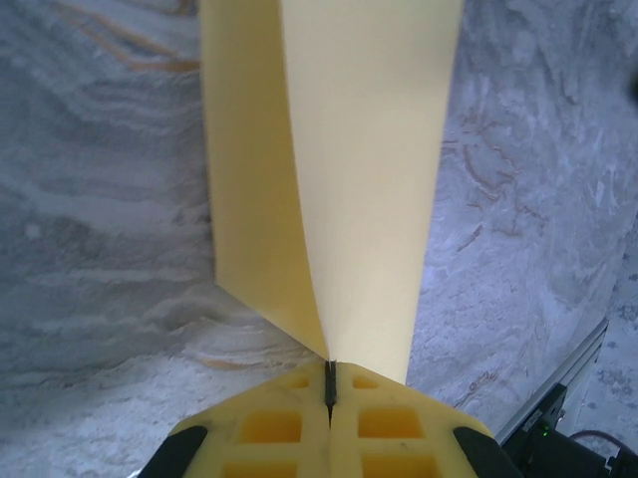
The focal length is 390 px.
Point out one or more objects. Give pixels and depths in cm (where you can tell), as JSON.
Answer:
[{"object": "paper", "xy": [369, 179]}, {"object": "rail", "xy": [580, 360], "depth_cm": 52.7}]

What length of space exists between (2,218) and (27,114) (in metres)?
0.02

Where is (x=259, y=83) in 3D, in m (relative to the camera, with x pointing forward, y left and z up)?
(0.089, 0.015, 0.036)

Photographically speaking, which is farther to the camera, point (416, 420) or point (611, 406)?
point (611, 406)

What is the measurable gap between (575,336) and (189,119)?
512 mm

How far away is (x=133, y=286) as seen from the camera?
8.7 cm

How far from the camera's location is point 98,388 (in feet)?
0.29

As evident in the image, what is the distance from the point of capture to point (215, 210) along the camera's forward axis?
95 millimetres

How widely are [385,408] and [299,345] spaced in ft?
0.21

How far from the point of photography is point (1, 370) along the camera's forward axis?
7.4cm

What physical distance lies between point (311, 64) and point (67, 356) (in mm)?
87

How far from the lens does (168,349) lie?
0.10m

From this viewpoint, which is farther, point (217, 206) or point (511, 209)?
point (511, 209)

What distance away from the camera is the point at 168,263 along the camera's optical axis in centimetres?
9.1

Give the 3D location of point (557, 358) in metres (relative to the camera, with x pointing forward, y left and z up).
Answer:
(0.423, -0.255, -0.129)

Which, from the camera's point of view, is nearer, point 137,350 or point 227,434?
point 227,434

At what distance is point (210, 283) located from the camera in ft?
0.33

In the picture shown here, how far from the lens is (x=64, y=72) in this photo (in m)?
0.07
